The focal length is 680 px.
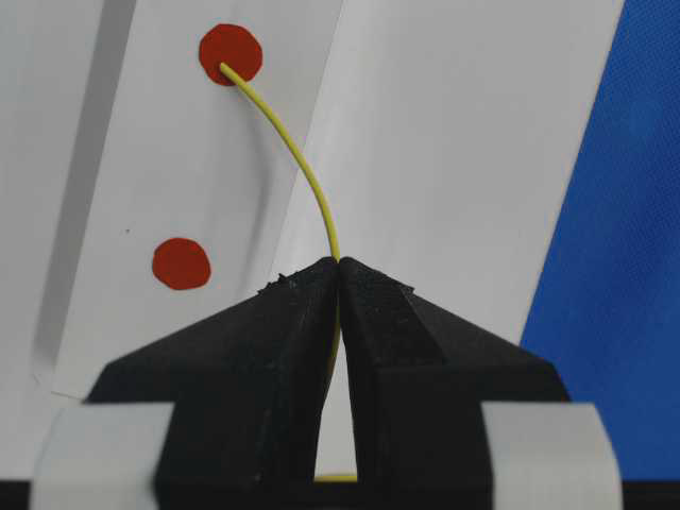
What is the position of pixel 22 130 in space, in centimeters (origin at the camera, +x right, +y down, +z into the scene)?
(-9.1, -3.6, 20.1)

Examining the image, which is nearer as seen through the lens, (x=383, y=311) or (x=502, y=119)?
(x=383, y=311)

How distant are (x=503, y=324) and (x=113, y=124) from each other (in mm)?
141

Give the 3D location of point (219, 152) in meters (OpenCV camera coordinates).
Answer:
(-0.031, -0.028, 0.192)

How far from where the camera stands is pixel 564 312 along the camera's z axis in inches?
9.23

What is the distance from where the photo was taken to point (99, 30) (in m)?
0.196

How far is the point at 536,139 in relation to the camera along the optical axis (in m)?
0.218

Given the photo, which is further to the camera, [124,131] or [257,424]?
[124,131]

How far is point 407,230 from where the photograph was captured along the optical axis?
22.0 centimetres

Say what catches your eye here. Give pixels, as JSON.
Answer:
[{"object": "solder", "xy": [304, 169]}]

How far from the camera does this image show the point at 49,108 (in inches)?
7.88

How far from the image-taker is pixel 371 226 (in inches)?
8.63

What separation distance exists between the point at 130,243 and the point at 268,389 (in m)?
0.134

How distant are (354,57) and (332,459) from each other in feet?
0.443

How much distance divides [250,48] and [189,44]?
1.7 centimetres

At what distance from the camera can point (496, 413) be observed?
0.227 feet

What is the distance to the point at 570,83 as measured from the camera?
0.215 m

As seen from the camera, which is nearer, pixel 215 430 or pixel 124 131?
pixel 215 430
